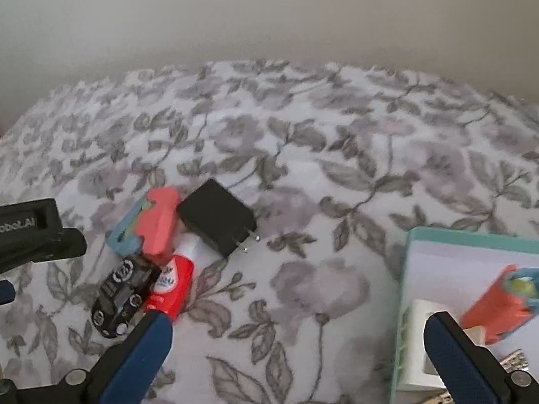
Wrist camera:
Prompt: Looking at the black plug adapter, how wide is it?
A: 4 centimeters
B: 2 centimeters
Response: A: 4 centimeters

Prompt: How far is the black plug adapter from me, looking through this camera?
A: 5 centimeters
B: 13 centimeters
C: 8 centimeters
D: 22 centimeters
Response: D: 22 centimeters

